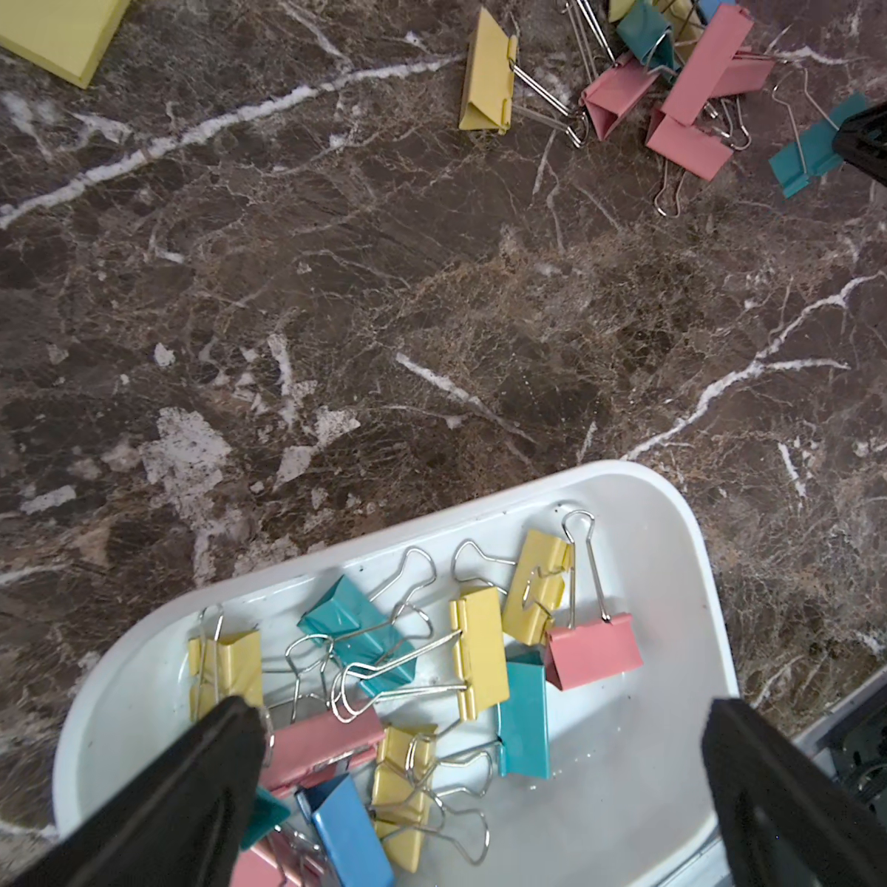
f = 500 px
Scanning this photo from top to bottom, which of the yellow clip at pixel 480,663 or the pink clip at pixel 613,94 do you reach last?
the yellow clip
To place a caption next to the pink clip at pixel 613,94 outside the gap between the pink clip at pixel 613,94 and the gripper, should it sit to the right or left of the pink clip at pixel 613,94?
right
